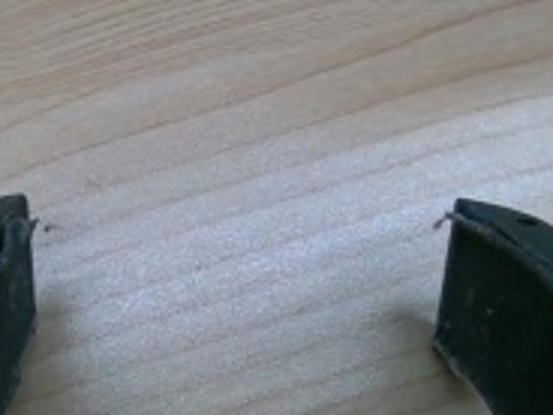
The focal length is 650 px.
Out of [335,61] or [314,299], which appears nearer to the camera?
[314,299]

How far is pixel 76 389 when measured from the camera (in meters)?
0.098

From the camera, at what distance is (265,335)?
107 millimetres

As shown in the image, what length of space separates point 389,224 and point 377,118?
0.023 metres

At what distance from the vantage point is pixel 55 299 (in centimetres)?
10.4

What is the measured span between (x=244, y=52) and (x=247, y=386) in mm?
69

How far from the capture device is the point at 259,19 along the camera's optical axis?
5.56 inches

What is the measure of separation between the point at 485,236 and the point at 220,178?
5.0cm

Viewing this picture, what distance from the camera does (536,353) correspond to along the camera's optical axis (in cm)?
7.7

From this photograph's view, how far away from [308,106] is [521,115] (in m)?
0.042

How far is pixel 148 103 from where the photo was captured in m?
0.126

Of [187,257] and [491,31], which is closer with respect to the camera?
[187,257]

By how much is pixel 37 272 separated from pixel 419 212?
0.224 ft

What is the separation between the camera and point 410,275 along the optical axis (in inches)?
4.56

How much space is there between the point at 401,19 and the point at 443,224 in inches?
1.97

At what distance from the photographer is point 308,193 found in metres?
0.121

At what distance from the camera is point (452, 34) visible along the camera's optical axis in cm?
14.5

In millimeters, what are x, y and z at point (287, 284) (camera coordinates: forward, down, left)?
(112, 13, -1)

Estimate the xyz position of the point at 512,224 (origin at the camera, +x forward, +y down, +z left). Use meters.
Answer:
(0.087, 0.002, -0.029)

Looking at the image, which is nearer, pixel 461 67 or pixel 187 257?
pixel 187 257

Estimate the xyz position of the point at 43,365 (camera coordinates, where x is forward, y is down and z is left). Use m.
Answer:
(0.099, 0.025, 0.037)
